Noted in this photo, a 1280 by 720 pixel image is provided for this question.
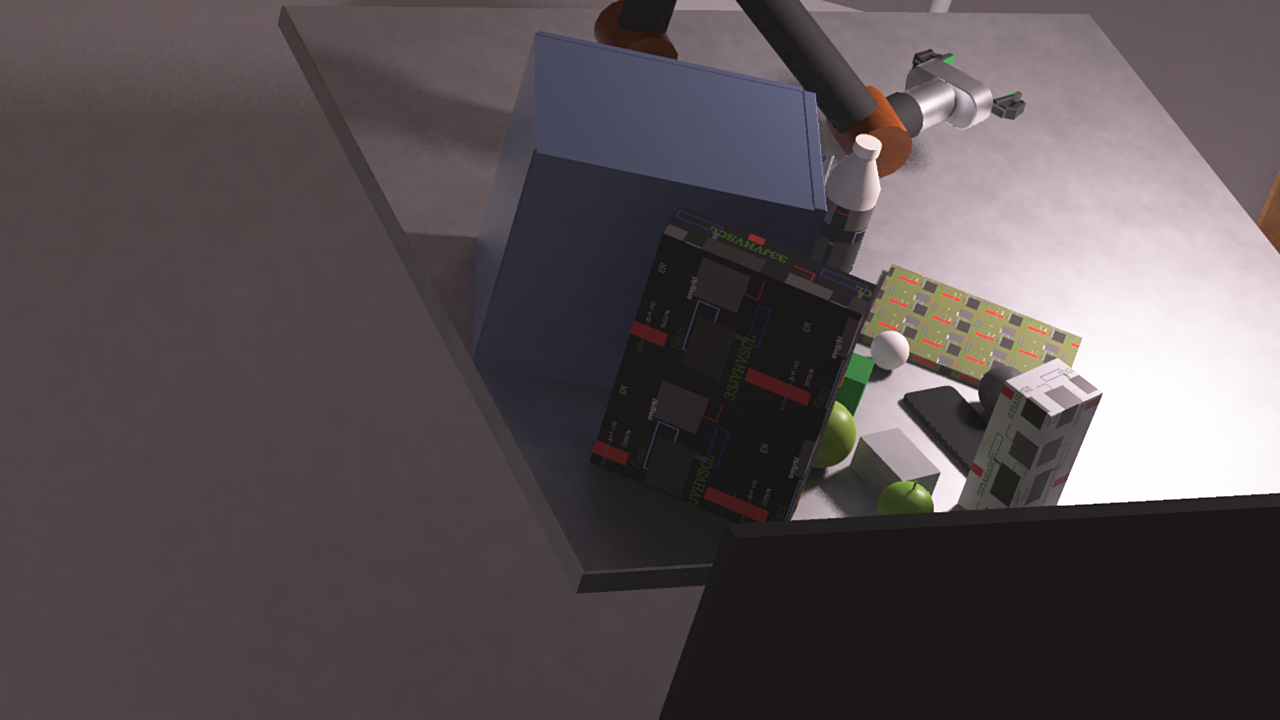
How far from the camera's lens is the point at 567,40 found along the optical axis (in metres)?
4.022

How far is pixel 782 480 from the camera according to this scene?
384.1 cm

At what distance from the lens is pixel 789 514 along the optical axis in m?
3.859

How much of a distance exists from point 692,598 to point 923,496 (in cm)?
109.5

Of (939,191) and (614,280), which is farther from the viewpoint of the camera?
(939,191)

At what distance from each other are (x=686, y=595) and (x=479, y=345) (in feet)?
3.515

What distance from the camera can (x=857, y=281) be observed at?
147.89 inches

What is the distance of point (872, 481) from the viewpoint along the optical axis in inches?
157.17

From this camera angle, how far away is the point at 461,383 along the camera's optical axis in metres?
5.219

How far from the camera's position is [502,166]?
4.072 m

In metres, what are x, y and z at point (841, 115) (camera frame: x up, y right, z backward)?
(0.278, 0.229, -4.298)

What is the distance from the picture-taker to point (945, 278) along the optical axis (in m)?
4.358

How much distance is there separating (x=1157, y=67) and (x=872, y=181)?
92.16 inches

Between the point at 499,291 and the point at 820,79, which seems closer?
the point at 499,291

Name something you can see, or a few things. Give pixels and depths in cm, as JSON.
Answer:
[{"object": "block", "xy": [892, 461], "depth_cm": 397.4}, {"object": "bottle", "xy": [849, 205], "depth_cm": 421.4}]

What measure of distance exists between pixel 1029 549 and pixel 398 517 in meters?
1.512

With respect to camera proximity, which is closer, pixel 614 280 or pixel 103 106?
pixel 614 280

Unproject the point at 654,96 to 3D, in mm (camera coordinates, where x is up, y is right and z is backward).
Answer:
(278, 15, -3978)
